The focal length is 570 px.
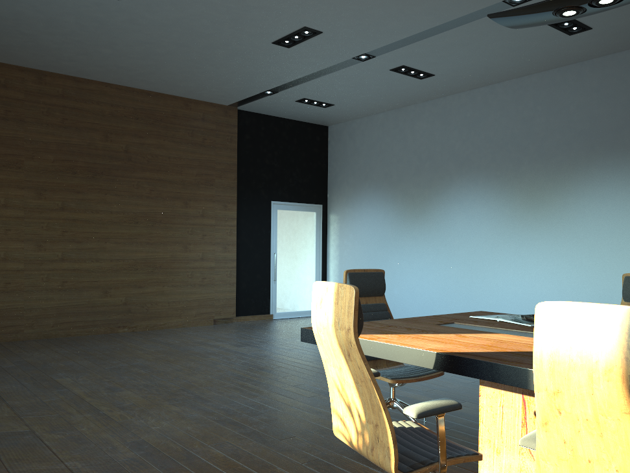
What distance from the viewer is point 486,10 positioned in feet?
19.5

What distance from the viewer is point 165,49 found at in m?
7.14

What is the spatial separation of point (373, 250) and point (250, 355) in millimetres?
4092

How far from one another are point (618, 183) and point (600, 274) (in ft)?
3.69

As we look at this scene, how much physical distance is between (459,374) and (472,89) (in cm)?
709

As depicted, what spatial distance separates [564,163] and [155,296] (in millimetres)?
6220

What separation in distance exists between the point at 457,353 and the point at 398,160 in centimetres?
759

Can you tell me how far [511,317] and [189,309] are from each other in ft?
21.3

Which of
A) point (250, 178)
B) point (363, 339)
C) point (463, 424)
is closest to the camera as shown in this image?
point (363, 339)

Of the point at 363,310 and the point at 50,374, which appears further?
the point at 50,374

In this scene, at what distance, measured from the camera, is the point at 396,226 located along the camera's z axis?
9883mm

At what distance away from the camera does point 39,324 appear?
7873 millimetres

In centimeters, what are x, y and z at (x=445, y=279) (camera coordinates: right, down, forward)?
(206, 68, 904)

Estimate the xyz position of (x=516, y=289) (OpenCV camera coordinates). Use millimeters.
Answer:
(2830, 740, 8081)

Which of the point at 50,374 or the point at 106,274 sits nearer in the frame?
the point at 50,374

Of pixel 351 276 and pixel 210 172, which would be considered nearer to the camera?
pixel 351 276

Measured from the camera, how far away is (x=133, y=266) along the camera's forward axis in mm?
8740

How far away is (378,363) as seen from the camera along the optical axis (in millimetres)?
4179

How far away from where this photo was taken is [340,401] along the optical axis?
251 cm

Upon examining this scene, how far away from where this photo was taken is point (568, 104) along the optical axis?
299 inches

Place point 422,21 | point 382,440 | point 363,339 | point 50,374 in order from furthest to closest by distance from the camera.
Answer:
1. point 422,21
2. point 50,374
3. point 363,339
4. point 382,440

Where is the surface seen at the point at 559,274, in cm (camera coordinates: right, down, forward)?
(323, 51, 760)

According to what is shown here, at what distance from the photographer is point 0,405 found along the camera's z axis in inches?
177
